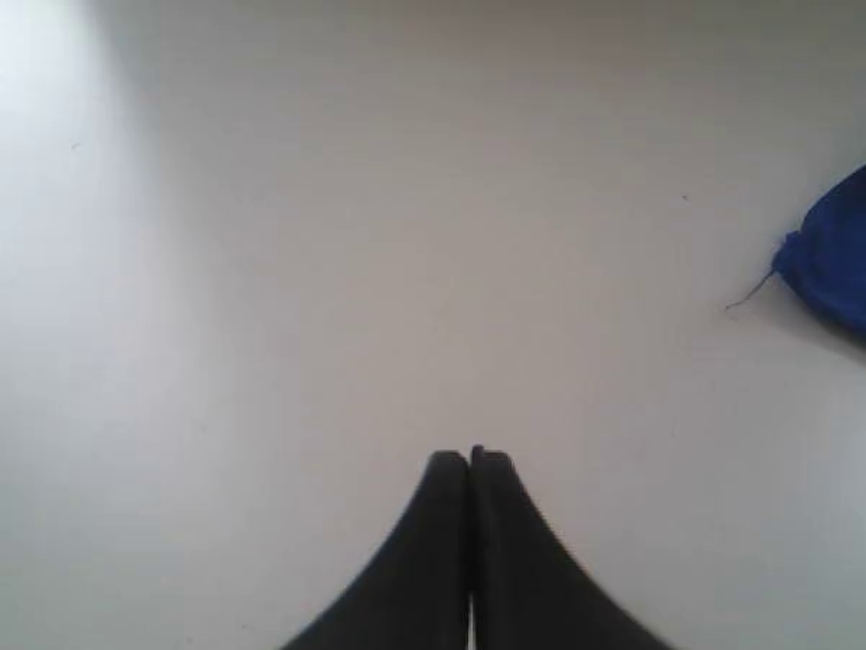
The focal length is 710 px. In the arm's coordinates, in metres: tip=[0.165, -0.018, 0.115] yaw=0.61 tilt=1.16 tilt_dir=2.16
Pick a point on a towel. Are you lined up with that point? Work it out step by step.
Towel: at (865, 275)
Going straight down, the gripper lands: below the image
Offset right in the image ≈ 0.188 m
Offset up in the image ≈ 0.182 m
Image right, in the arm's axes = (cos(yaw), sin(yaw)) = (cos(0.61), sin(0.61)) = (0.820, 0.573)
Image up, in the arm's axes = (-sin(yaw), cos(yaw)) = (-0.573, 0.820)
Move = offset right × image right + offset up × image up = 0.188 × (0.820, 0.573) + 0.182 × (-0.573, 0.820) = (0.050, 0.257) m
New position = tip + move = (0.165, -0.018) + (0.050, 0.257) = (0.215, 0.239) m
Distance to move = √(0.050² + 0.257²) = 0.262 m
Lined up (within 0.02 m)? 0.262 ≥ 0.02, so no
